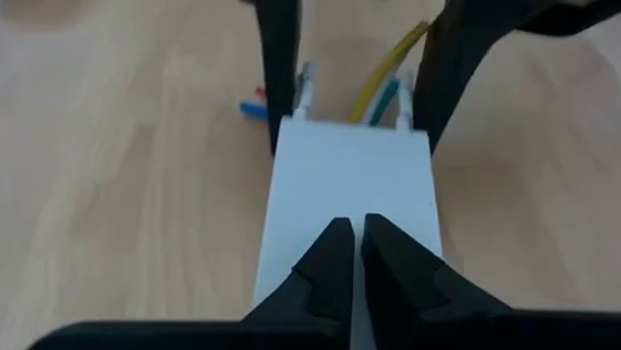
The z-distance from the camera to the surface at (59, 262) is 6.2 inches.
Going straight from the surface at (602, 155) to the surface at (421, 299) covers 7.3 inches.
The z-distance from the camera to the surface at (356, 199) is 4.8 inches.
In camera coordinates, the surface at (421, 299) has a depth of 2.5 inches.
